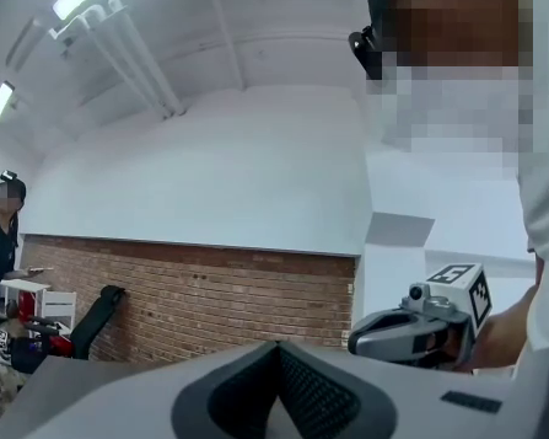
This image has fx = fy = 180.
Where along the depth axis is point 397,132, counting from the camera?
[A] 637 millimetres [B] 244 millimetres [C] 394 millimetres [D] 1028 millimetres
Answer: [D] 1028 millimetres
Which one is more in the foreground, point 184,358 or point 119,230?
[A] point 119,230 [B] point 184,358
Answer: [B] point 184,358
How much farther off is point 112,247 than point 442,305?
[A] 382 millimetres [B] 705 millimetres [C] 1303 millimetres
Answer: [C] 1303 millimetres
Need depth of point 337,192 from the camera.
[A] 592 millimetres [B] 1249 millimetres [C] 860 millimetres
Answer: [B] 1249 millimetres
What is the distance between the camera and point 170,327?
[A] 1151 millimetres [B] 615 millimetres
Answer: [A] 1151 millimetres
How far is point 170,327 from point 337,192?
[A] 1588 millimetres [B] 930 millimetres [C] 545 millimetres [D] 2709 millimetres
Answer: [A] 1588 millimetres
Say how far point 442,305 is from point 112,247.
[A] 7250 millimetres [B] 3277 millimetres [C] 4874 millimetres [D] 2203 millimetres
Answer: [D] 2203 millimetres
